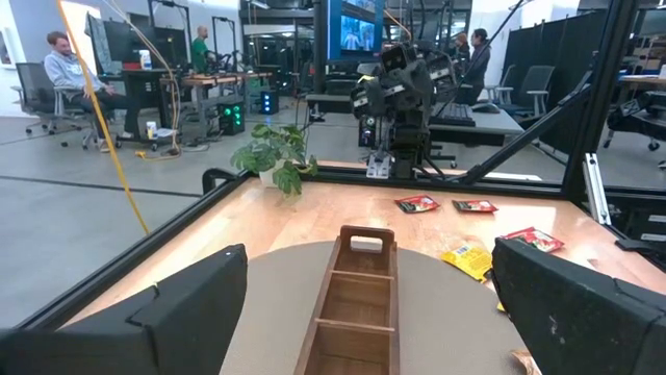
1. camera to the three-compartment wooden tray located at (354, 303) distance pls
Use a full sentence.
The distance between the lens and the three-compartment wooden tray located at (354, 303) is 37.6 cm.
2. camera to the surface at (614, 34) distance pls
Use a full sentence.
The distance between the lens and the surface at (614, 34) is 60.0 cm.
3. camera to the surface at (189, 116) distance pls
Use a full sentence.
The distance between the lens and the surface at (189, 116) is 447.8 cm.
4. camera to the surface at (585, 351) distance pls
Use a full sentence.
The distance between the lens and the surface at (585, 351) is 7.1 cm.
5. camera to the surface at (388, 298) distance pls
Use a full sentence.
The distance between the lens and the surface at (388, 298) is 35.2 cm.
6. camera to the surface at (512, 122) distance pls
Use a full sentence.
The distance between the lens and the surface at (512, 122) is 125.5 cm.
